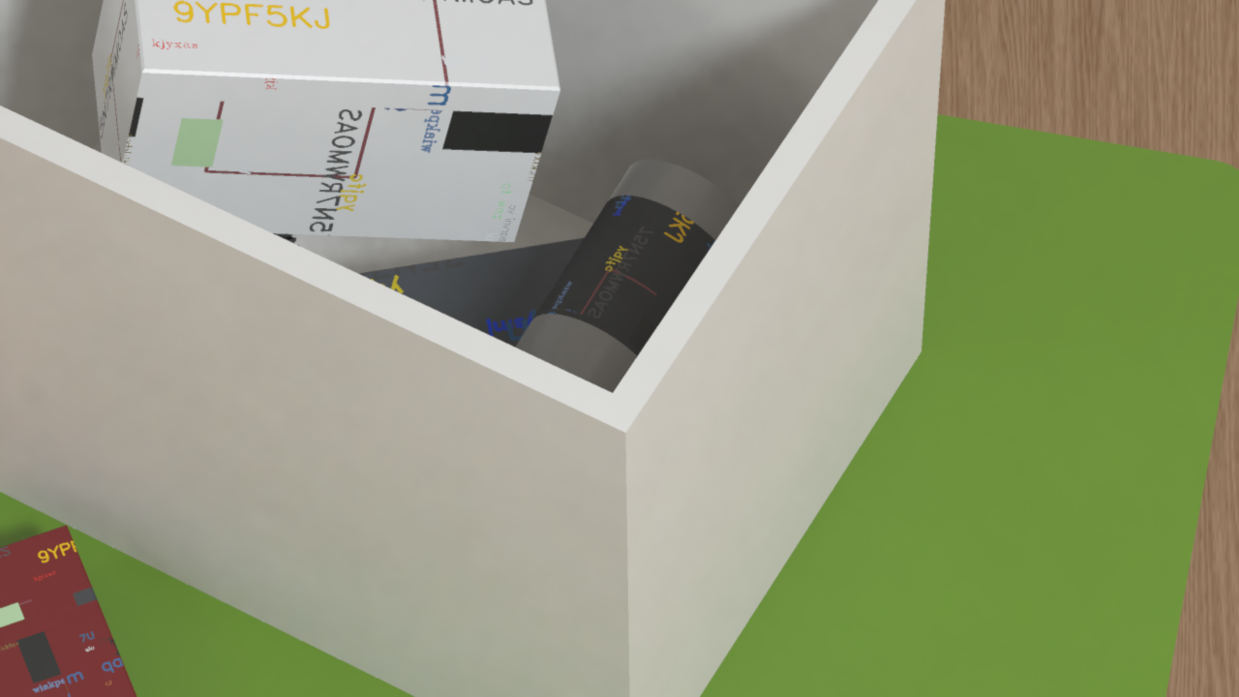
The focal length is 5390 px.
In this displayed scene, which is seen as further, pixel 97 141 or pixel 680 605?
pixel 97 141

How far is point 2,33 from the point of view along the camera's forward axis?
176.6 cm

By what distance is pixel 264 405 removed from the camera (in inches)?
65.08

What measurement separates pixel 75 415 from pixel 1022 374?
32.6 centimetres

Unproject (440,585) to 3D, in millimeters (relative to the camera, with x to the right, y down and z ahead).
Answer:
(-56, 74, 1684)

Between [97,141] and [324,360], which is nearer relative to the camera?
[324,360]

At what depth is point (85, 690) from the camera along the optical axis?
1723 mm

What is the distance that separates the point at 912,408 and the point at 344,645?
0.213 m

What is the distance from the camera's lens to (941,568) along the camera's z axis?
1780mm

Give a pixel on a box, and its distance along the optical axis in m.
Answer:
[334,109], 1.658 m

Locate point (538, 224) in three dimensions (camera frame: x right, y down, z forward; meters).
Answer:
(-0.028, -0.043, 1.855)

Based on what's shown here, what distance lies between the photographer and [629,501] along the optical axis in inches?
62.34

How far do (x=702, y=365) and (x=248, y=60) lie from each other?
17.4 centimetres

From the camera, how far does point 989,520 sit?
179.1cm

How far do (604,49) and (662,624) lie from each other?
20.7cm

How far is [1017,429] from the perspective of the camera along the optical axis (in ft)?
5.940

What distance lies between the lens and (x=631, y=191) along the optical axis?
171.4cm

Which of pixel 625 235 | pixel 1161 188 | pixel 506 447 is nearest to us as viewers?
pixel 506 447
